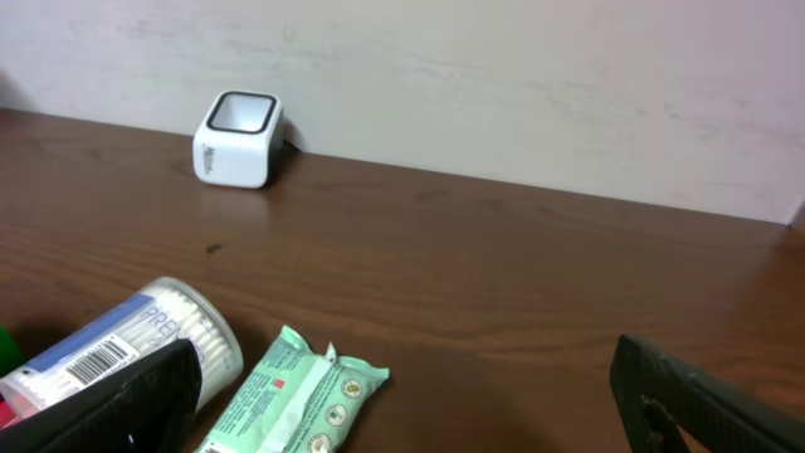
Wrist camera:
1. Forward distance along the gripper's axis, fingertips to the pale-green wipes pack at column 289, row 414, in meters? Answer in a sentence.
Measured along the approach axis, the fingertips are short of the pale-green wipes pack at column 289, row 414 by 0.092 metres.
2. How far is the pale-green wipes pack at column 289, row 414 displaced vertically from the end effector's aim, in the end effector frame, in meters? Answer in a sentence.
In the eye-in-hand camera, the up/down gap between the gripper's aim and the pale-green wipes pack at column 289, row 414 is 0.121 metres down.
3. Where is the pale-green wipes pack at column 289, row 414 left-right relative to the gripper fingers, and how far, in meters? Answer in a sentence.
Compared with the fingertips, the pale-green wipes pack at column 289, row 414 sits off to the side by 0.062 metres left.
